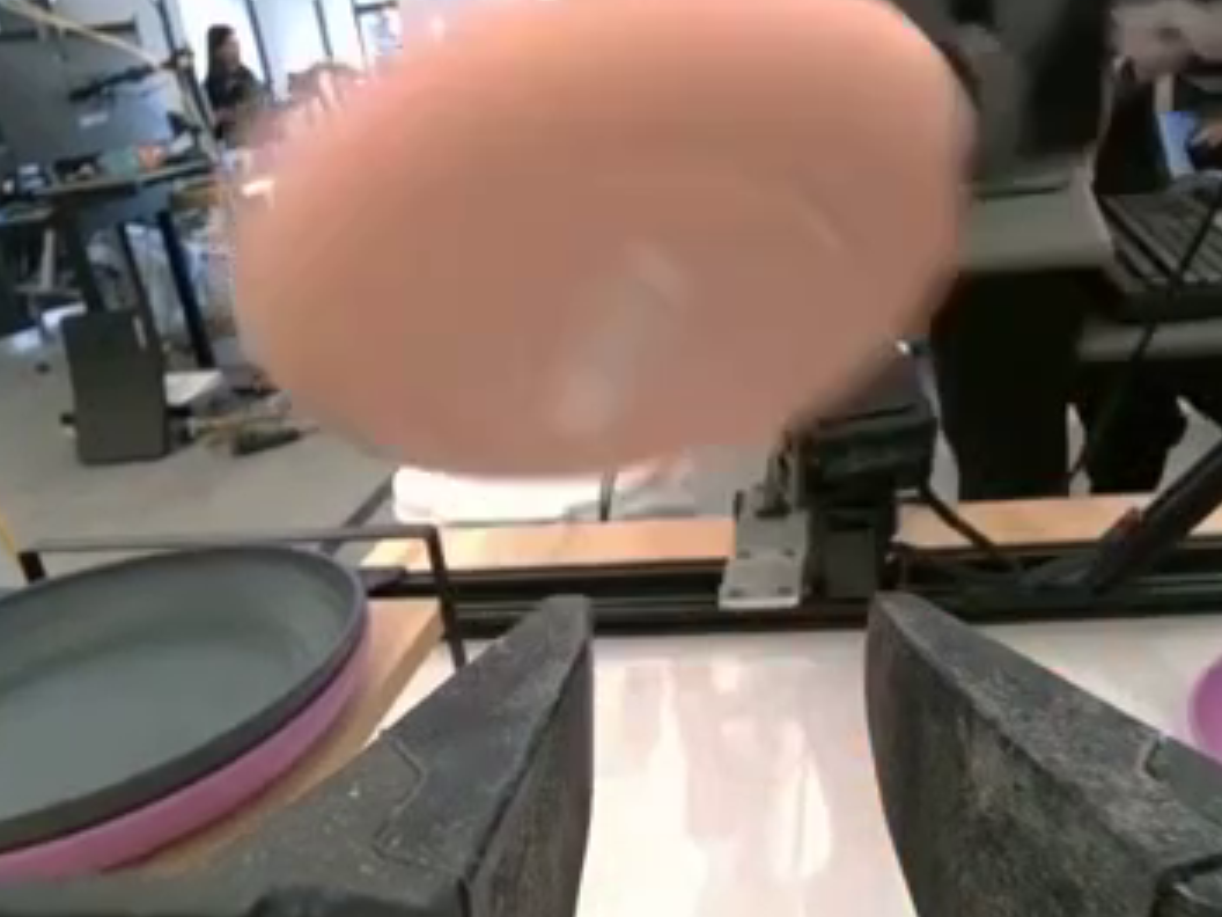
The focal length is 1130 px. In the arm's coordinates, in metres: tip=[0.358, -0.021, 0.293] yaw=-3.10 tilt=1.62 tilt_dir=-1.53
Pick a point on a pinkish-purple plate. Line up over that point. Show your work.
Pinkish-purple plate: at (175, 807)
Where the gripper would land: below the picture
Error right in the picture ≈ -0.161 m
Error up in the picture ≈ 0.180 m
Picture right, in the arm's axes = (cos(yaw), sin(yaw)) = (cos(-3.10), sin(-3.10)) = (-0.999, -0.042)
Picture up, in the arm's axes = (-sin(yaw), cos(yaw)) = (0.042, -0.999)
Move = error right · picture right + error up · picture up = -0.161 · (-0.999, -0.042) + 0.180 · (0.042, -0.999) = (0.168, -0.173) m
Target = tip + move = (0.358, -0.021) + (0.168, -0.173) = (0.526, -0.194) m
Length of the move = √(0.168² + (-0.173)²) = 0.241 m
Lined up before moving (within 0.02 m)? 0.241 ≥ 0.02, so no
